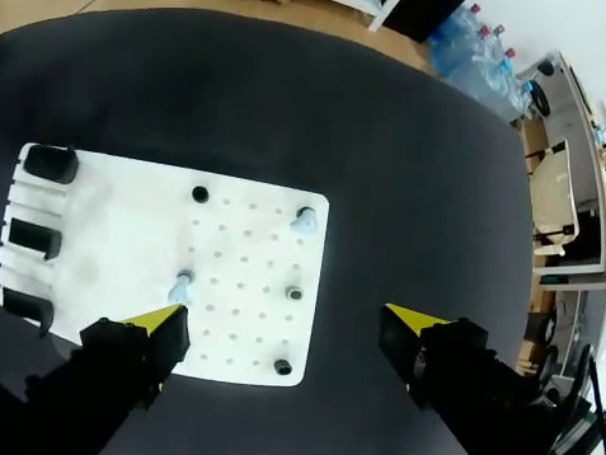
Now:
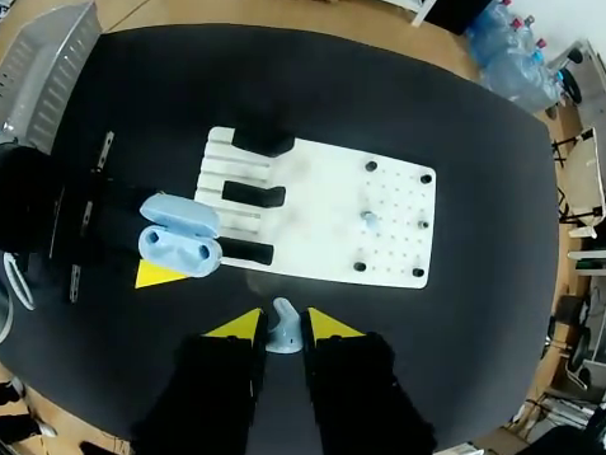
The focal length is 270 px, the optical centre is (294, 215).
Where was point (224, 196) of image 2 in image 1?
[10, 238]
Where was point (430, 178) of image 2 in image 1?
[313, 213]
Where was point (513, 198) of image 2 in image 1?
[470, 236]
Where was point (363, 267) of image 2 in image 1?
[185, 354]
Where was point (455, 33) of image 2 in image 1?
[416, 40]
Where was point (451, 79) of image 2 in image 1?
[379, 61]
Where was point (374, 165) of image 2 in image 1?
[203, 193]
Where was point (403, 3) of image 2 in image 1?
[361, 6]
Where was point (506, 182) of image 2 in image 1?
[459, 212]
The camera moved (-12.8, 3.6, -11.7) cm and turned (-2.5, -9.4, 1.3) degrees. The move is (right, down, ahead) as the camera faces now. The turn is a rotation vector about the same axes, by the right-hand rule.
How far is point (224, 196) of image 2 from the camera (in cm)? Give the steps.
In image 1: (10, 238)
Lens distortion: too large to triangulate
Depth ≈ 27.2 cm
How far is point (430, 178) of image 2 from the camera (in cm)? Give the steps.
In image 1: (313, 213)
Lens distortion: too large to triangulate
Depth ≈ 31.3 cm
